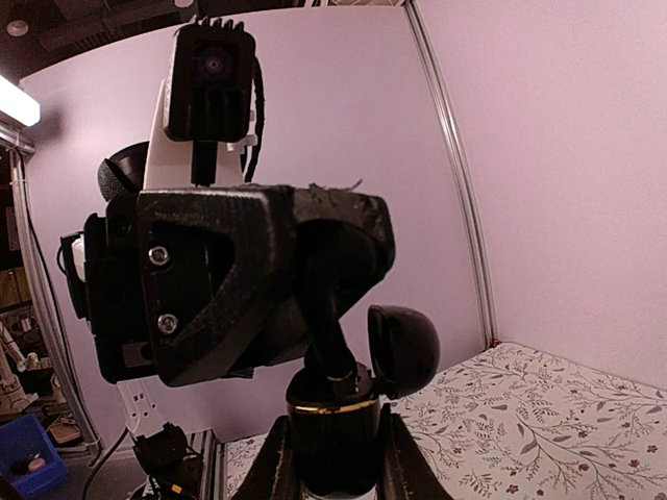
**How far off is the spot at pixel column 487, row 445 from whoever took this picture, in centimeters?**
46.4

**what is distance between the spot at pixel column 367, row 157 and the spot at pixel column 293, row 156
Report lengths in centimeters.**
17.0

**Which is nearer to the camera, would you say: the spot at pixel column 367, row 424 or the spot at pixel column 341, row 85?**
spot at pixel column 367, row 424

